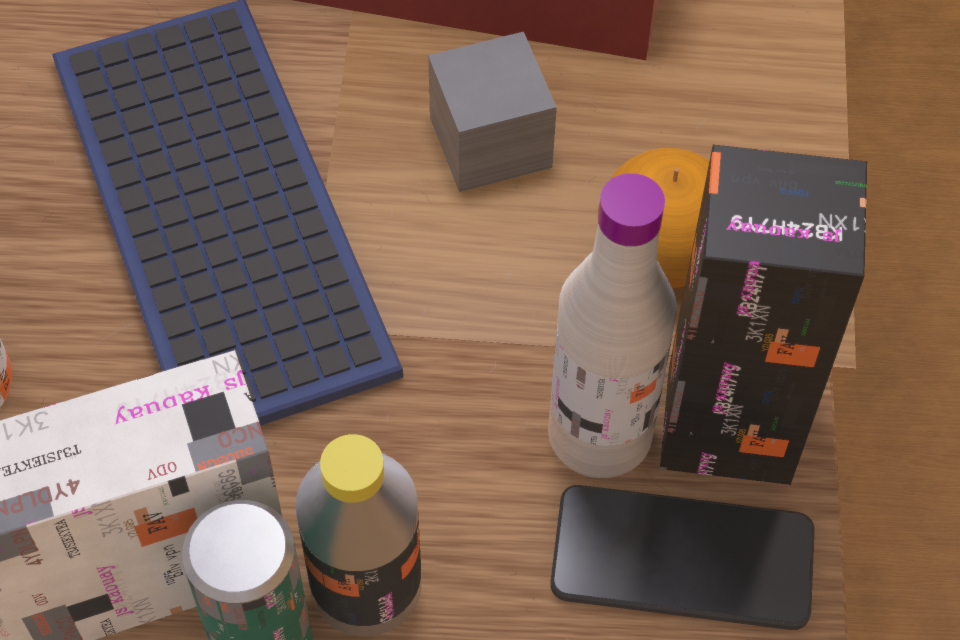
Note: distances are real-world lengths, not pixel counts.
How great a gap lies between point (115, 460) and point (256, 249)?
0.819 feet

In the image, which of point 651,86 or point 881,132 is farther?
point 881,132

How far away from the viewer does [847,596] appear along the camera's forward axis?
1929 millimetres

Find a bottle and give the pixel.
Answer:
(360, 537)

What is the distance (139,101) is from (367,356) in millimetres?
238

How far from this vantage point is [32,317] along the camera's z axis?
1.066 metres

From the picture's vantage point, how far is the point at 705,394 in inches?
36.90

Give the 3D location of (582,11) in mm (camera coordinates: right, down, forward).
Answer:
(65, -197, 1144)

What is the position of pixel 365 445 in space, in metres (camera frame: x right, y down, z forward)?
(-0.055, 0.060, 0.858)

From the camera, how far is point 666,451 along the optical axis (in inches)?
39.26

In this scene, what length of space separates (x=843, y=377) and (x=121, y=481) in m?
1.358

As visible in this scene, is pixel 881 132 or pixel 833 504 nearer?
pixel 833 504

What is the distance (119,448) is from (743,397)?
0.320 metres

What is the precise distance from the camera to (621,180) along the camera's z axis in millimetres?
838

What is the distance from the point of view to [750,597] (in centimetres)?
96.9

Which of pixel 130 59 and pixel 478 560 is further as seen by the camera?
pixel 130 59

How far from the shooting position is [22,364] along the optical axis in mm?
1050

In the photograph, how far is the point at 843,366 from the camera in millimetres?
1053
